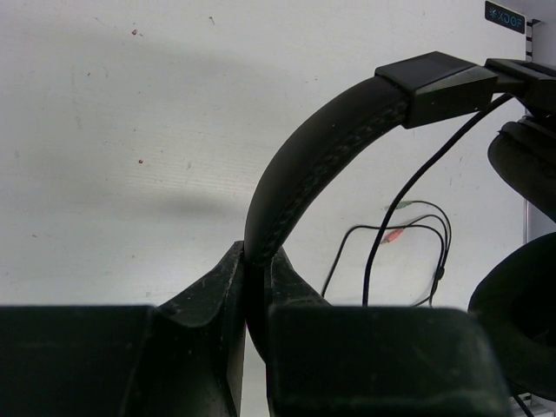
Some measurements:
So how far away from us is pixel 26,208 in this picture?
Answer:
33.5 centimeters
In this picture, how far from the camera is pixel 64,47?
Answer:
34.9 centimeters
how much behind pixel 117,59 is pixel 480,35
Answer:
21.8 centimeters
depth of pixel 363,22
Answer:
49.2 centimeters
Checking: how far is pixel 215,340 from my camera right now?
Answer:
6.1 centimeters
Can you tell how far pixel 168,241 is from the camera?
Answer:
38.7 centimeters
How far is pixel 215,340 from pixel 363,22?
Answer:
54.5 centimeters
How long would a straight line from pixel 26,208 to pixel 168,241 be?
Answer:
14.1 centimeters
